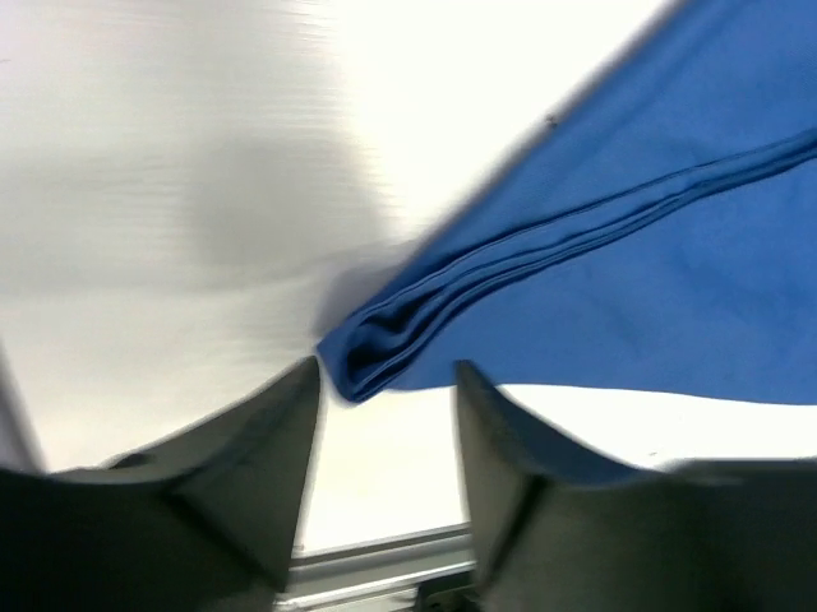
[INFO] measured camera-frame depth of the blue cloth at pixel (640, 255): 21 centimeters
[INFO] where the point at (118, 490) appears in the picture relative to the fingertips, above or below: below
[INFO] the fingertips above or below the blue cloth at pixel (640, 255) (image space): below
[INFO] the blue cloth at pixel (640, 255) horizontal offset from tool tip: 10 centimeters right
